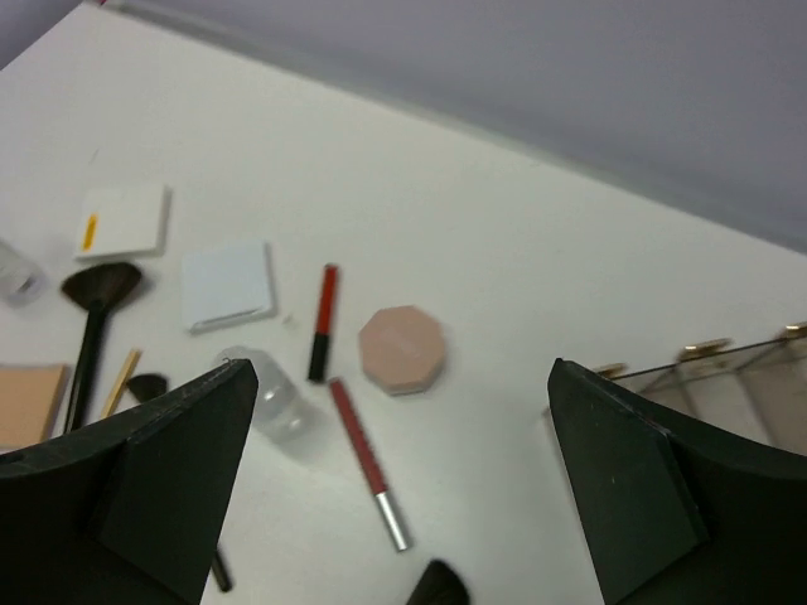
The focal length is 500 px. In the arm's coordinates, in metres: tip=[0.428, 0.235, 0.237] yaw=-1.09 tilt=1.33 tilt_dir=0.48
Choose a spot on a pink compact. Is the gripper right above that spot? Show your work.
Pink compact: at (401, 349)
Where the gripper would land: (410, 479)
Offset right in the image ~ -0.006 m
Offset up in the image ~ 0.090 m
Image right, in the arm's axes = (cos(yaw), sin(yaw)) = (cos(-1.09), sin(-1.09)) = (0.462, -0.887)
Image up, in the arm's axes = (-sin(yaw), cos(yaw)) = (0.887, 0.462)
Move = offset right * image right + offset up * image up = -0.006 * (0.462, -0.887) + 0.090 * (0.887, 0.462) = (0.077, 0.047) m
New position = tip + move = (0.428, 0.235) + (0.077, 0.047) = (0.505, 0.282) m
Distance to move = sqrt(0.077**2 + 0.047**2) = 0.090 m
Lined up (within 0.02 m)? 0.090 >= 0.02, so no
